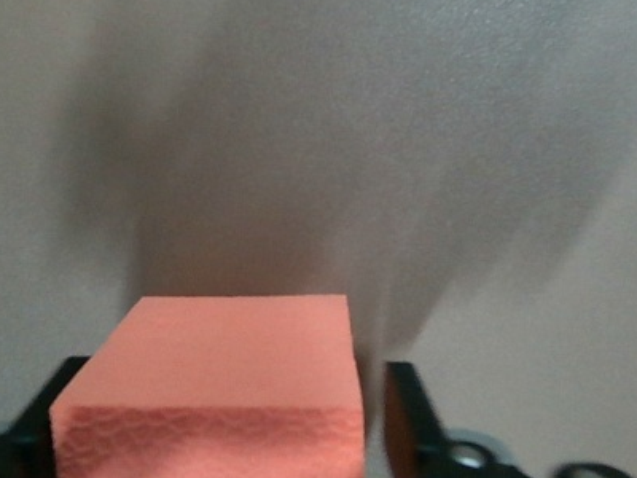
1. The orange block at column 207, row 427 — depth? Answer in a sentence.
It's roughly 0.114 m from the lens.
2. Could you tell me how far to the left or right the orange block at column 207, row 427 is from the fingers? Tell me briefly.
Looks like 0.003 m to the left.
